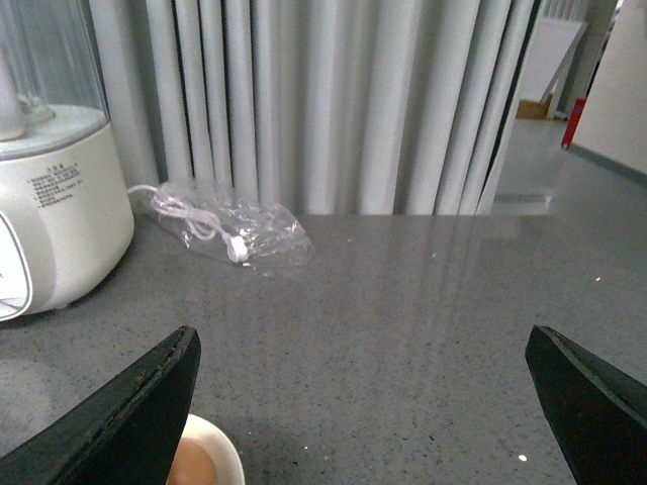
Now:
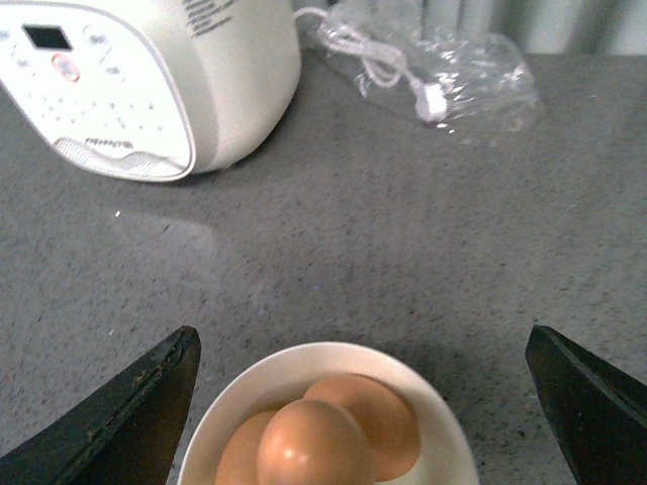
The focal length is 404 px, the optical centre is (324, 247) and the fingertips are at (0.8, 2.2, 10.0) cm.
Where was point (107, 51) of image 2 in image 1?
out of view
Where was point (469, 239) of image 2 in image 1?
[263, 340]
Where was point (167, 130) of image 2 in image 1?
[7, 277]
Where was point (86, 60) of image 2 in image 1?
out of view
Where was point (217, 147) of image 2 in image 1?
[54, 289]
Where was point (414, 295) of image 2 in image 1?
[221, 383]
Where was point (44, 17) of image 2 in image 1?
out of view
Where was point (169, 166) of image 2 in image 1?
[4, 307]
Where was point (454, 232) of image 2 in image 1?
[252, 336]
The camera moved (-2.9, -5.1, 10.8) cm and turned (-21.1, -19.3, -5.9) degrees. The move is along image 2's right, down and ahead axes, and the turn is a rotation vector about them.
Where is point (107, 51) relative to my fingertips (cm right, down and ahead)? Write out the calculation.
Match in image 1: out of view, so can't triangulate
Estimated depth ≈ 24.1 cm
Right of the camera ≈ -13.1 cm
Down from the camera ≈ -11.9 cm
Offset = (right, down, depth) - fingertips = (-13.1, -11.9, 24.1) - (0.8, 2.2, 10.0) = (-13.9, -14.1, 14.1) cm
Between the fingers? no
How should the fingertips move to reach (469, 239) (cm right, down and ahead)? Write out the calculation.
Match in image 1: (263, 340)
Lens distortion: small
Without the rotation = (263, 340) rotated by (21.1, 19.3, 5.9) degrees = (400, 189)
Disparity in x = 400 - 469 = -69 px
Pixels from centre = 400 - 324 = 76 px
Depth = (focal length * move right - pixels from centre * move ahead) / disparity = (404 * (-2.9) - 76 * 10.8) / (-69) = (-1171.6 - 820.8) / (-69) = -1992.4 / (-69) = 28.9 cm
Right of the camera = (x - centre x) * depth / focal length = (469 - 324) * 28.9 / 404 = 10.4 cm
Down from the camera = (y - centre y) * depth / focal length = (239 - 247) * 28.9 / 404 = -0.6 cm
Offset = (right, down, depth) - fingertips = (10.4, -0.6, 28.9) - (0.8, 2.2, 10.0) = (9.6, -2.8, 18.9) cm
Between the fingers? no
